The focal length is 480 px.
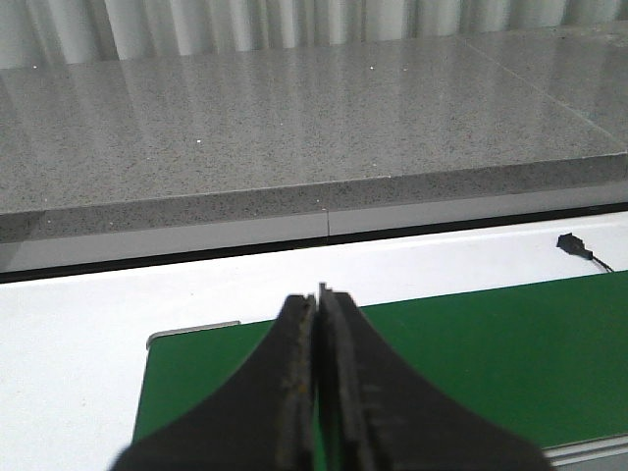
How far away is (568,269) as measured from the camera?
56.9 centimetres

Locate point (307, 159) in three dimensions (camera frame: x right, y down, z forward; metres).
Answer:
(-0.010, -0.070, 0.624)

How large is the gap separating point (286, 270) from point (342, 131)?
225 millimetres

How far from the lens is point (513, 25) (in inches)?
44.43

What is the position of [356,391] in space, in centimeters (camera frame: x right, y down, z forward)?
(0.7, 2.8, 7.5)

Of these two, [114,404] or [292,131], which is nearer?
[114,404]

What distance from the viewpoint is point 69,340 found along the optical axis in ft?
1.67

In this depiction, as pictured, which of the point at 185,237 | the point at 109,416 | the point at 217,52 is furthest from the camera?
the point at 217,52

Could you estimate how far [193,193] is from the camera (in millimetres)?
564

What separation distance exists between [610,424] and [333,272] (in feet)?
1.06

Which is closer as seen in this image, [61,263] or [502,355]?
[502,355]

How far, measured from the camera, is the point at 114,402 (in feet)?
1.45

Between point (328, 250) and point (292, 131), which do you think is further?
point (292, 131)

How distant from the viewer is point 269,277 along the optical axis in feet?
1.91

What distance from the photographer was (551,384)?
1.164 ft

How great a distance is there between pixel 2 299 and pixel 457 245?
1.820 ft

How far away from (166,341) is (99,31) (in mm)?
880

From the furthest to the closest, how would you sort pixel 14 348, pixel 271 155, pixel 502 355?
pixel 271 155 > pixel 14 348 > pixel 502 355

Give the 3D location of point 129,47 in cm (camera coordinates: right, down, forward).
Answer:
(-40.2, -35.9, 104.8)

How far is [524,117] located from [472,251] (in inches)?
9.36

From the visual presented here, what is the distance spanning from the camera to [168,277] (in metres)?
0.59

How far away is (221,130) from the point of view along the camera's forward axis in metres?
0.72

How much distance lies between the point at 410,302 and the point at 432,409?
37.6cm
